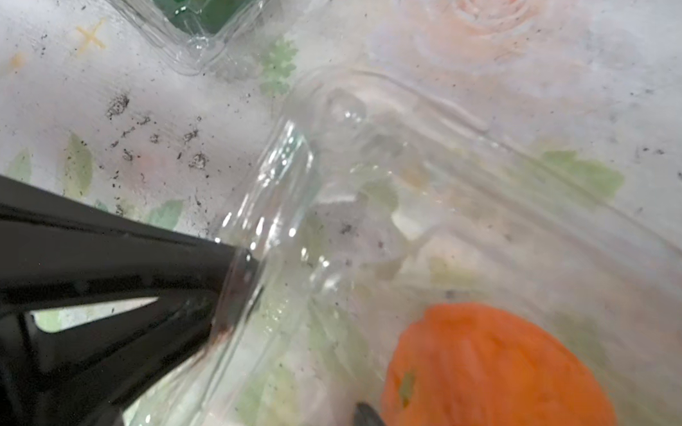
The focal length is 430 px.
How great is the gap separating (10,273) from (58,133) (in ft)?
0.715

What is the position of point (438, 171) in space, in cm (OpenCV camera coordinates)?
(4.3, -1.9, 22.2)

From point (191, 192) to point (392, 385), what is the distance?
0.134m

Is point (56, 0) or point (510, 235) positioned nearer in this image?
point (510, 235)

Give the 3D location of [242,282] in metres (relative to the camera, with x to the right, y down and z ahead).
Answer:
(-0.028, 0.018, 0.119)

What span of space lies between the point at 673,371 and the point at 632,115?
0.096m

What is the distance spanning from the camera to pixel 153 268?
9.5 cm

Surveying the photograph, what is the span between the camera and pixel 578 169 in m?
0.218

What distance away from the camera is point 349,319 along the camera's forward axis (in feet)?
0.702

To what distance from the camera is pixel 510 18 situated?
23.1cm

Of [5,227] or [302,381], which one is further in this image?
[302,381]

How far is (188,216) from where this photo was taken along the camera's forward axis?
0.747ft

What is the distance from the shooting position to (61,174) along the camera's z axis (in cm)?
23.8

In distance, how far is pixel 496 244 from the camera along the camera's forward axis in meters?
0.215

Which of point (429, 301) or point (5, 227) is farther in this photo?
point (429, 301)

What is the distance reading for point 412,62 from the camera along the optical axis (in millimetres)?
231

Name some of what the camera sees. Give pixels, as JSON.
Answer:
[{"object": "clear container", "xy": [530, 203]}]

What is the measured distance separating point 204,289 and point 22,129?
235 millimetres
